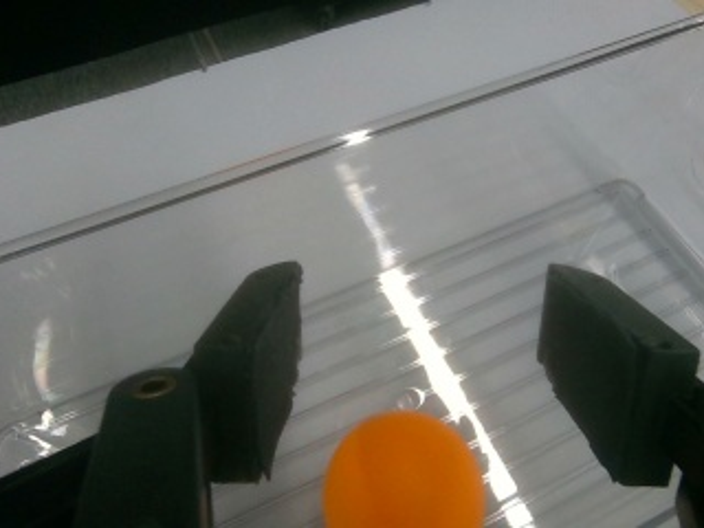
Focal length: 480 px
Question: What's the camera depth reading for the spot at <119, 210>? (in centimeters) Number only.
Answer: 20.1

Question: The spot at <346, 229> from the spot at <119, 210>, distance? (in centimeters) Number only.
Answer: 9.4

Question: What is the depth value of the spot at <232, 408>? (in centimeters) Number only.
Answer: 7.0

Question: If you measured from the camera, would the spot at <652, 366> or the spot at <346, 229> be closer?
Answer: spot at <652, 366>

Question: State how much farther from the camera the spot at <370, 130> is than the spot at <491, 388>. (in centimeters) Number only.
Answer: 6.1

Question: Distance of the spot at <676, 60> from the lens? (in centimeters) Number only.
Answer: 23.2

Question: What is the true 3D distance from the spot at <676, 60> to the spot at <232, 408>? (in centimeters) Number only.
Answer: 27.3

